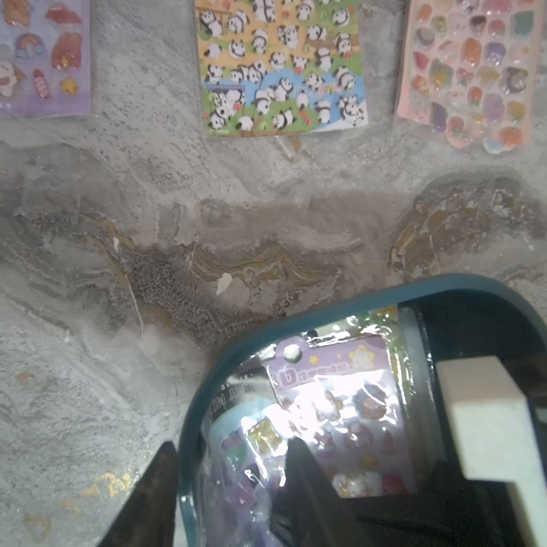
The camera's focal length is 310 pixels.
What is the Euclidean distance from the gripper fingertips to the stickers seen at (295, 416)? No need to be exact. Don't use digits.
seven centimetres
